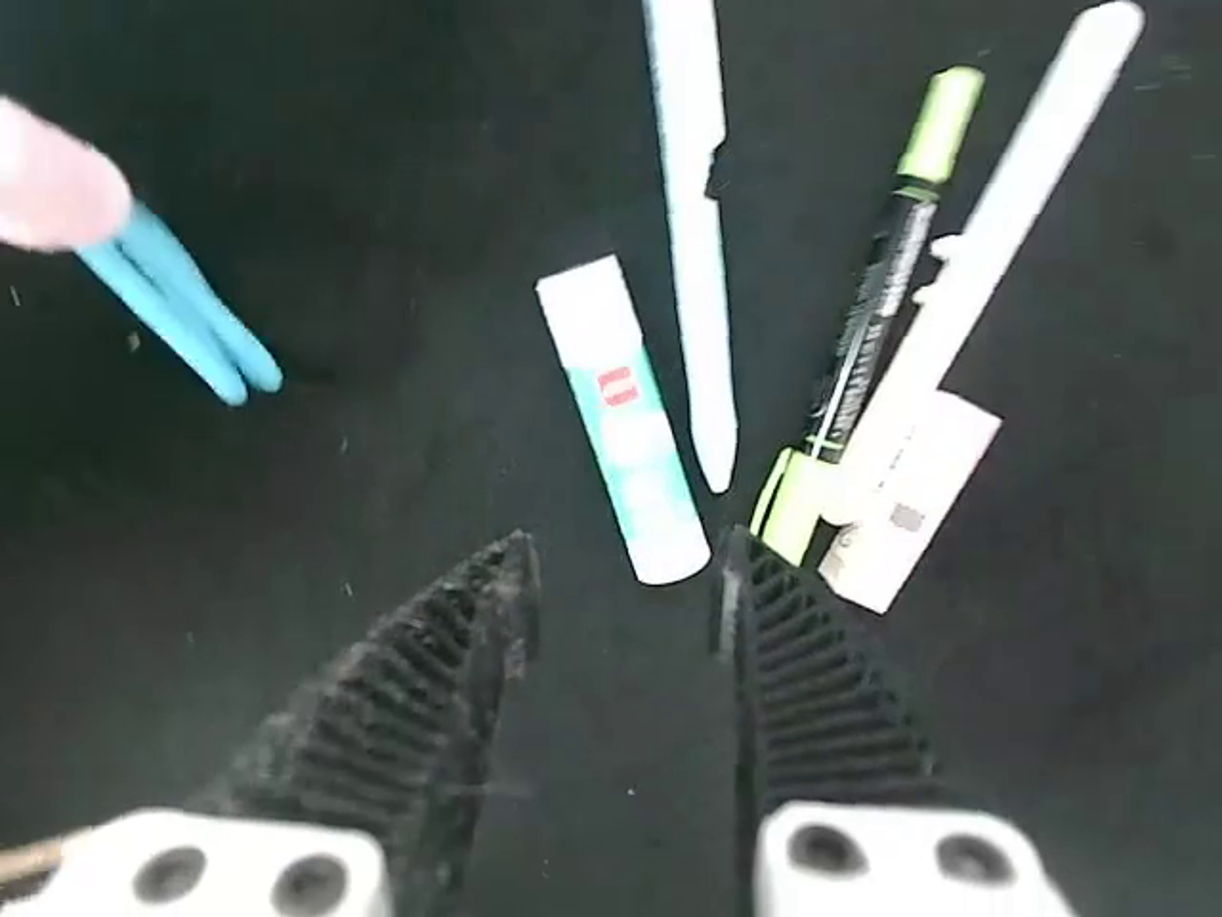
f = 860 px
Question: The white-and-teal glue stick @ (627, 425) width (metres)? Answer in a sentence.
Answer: The white-and-teal glue stick @ (627, 425) measures 0.020 m across.

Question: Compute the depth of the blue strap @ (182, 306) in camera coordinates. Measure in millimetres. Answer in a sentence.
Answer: The blue strap @ (182, 306) lies at roughly 194 mm from the camera.

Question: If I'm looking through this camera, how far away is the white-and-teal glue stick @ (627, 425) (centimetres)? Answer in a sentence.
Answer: From the viewpoint of this photo, the white-and-teal glue stick @ (627, 425) is 20.8 cm away.

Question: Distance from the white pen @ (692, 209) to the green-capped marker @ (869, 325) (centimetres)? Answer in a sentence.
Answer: The actual distance between the green-capped marker @ (869, 325) and the white pen @ (692, 209) is close to 5.8 cm.

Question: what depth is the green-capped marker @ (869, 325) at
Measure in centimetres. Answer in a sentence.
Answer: Measured from the camera, the green-capped marker @ (869, 325) is 23.0 cm away.

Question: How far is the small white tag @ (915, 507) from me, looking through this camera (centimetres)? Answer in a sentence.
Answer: In camera coordinates, the small white tag @ (915, 507) has a depth of 24.4 cm.

